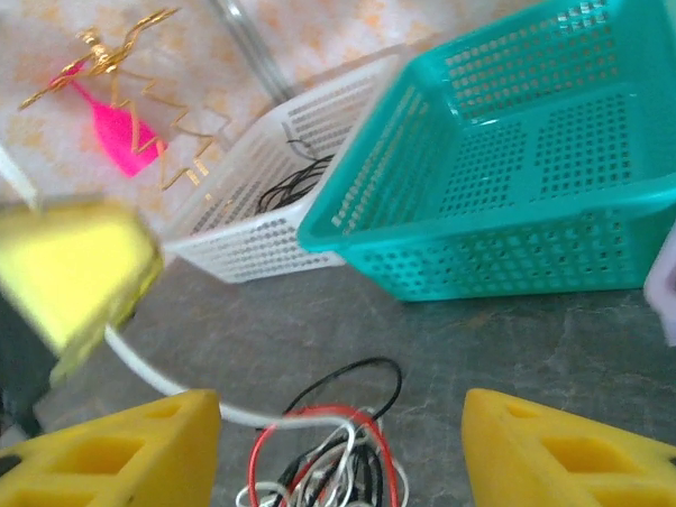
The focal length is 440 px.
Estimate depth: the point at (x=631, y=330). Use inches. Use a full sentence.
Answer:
The point at (x=631, y=330) is at a depth of 10.2 in.
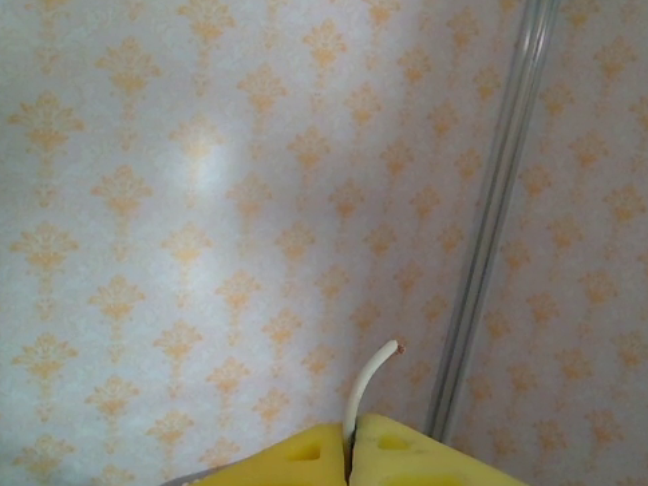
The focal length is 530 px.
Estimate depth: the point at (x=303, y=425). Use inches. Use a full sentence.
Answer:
The point at (x=303, y=425) is at a depth of 31.6 in.
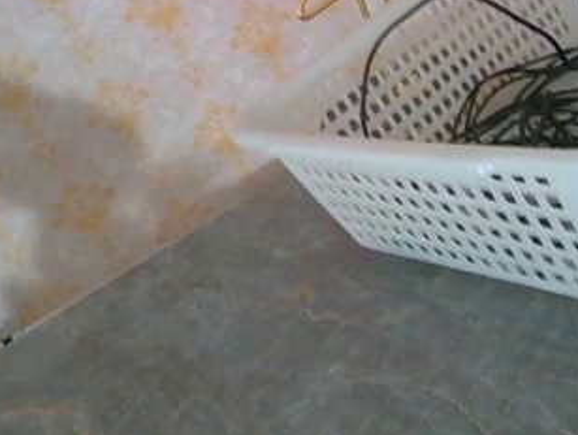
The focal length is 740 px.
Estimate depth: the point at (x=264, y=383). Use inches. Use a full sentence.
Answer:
The point at (x=264, y=383) is at a depth of 15.3 in.
